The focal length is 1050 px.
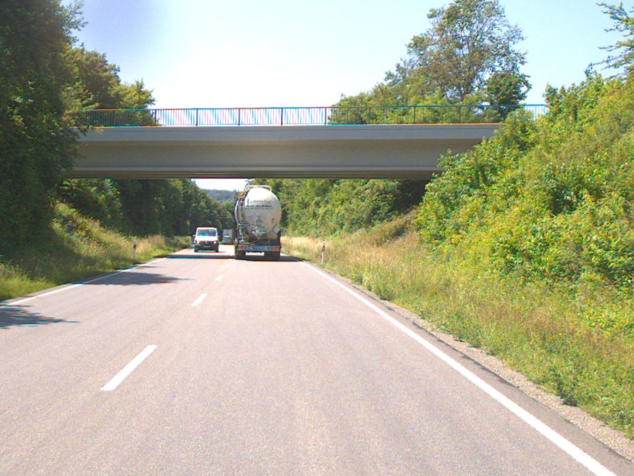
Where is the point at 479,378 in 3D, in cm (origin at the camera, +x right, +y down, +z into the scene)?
(171, 141, 1108)

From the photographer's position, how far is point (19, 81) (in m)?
37.3

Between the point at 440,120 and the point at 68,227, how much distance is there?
26.5 m

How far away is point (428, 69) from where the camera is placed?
7771 centimetres

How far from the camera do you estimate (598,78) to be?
140 feet

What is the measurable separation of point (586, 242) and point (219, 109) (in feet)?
121

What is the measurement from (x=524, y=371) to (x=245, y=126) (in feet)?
160

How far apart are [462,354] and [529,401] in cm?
349

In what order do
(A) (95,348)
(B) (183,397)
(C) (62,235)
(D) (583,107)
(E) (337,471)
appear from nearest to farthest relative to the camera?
(E) (337,471) → (B) (183,397) → (A) (95,348) → (D) (583,107) → (C) (62,235)

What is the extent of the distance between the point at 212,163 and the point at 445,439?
5468cm

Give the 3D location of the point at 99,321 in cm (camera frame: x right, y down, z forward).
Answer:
(-370, 136, 1770)

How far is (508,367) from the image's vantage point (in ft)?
42.0

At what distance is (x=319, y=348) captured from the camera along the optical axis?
13.9 m

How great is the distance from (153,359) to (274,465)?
596 cm

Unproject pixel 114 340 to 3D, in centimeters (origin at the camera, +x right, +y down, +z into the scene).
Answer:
(-289, 139, 1488)

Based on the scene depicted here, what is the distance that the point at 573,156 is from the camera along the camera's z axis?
37.5 meters

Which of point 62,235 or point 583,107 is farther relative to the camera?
point 62,235

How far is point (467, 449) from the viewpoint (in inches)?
296

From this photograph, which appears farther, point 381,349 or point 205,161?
point 205,161

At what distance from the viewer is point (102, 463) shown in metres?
6.93

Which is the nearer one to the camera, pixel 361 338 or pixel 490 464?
pixel 490 464

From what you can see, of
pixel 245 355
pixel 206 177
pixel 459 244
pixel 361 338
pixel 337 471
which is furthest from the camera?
pixel 206 177

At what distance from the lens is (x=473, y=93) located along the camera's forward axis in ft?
232
